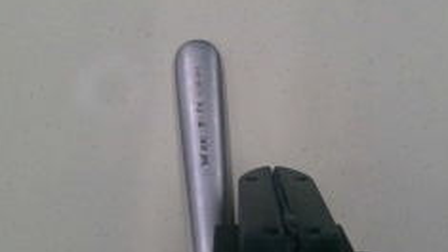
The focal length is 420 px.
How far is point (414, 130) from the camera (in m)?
0.124
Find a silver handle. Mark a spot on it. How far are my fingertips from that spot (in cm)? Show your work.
Where the fingertips would meet: at (268, 199), depth ~ 11.2 cm
Silver handle: at (199, 65), depth ~ 12.5 cm
Ahead = object depth - fingertip depth = 12.5 - 11.2 = 1.3 cm
Right of the fingertips ~ -2.0 cm
Down from the fingertips ~ -4.0 cm
Total distance = sqrt(ahead**2 + right**2 + down**2) = sqrt(1.3**2 + (-2.0)**2 + (-4.0)**2) = 4.7 cm
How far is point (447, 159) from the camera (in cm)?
12.3
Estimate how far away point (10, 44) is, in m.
0.126
